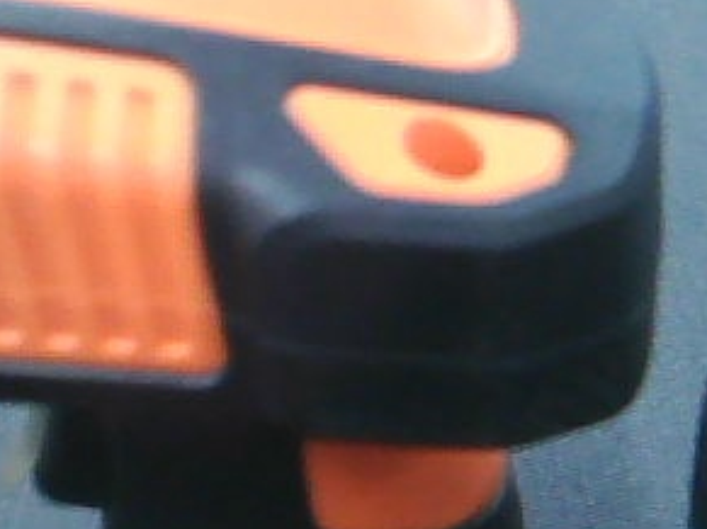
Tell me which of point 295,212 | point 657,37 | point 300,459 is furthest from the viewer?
point 657,37

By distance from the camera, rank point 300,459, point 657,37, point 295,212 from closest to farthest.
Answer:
1. point 295,212
2. point 300,459
3. point 657,37

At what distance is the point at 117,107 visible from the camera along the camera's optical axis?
0.222ft

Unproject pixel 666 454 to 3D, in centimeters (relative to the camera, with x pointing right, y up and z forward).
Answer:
(6.8, -4.1, 27.6)

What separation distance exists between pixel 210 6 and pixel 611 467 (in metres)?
0.219

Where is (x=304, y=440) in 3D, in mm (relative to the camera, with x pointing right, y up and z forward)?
(-3, -12, 85)

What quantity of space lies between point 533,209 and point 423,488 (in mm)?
37

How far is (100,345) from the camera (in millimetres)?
74

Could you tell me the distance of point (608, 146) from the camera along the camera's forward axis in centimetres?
7.4

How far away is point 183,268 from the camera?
0.070m

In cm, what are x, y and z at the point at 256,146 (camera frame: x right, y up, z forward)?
(-0.6, 0.7, 6.8)

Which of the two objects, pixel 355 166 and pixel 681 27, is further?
pixel 681 27

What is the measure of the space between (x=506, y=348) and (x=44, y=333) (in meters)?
0.028

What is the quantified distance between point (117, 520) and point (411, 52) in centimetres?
5.3

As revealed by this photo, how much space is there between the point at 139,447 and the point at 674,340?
0.754 feet

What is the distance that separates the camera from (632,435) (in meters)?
0.281

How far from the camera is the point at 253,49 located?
7.3 centimetres

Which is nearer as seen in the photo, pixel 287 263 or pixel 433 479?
pixel 287 263

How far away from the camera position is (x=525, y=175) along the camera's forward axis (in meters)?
0.071

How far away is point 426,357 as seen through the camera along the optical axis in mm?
71

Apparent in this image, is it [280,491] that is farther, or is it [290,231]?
[280,491]

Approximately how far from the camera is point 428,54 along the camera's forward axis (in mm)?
76
